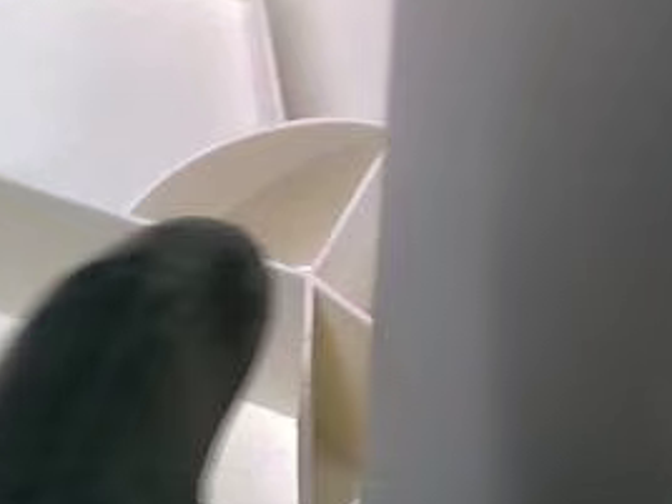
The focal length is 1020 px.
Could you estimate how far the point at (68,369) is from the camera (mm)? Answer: 70 mm
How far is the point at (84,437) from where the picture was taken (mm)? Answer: 66 mm
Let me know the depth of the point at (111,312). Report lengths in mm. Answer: 74 mm
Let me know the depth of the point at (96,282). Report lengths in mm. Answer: 77 mm
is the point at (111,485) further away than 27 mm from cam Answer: yes
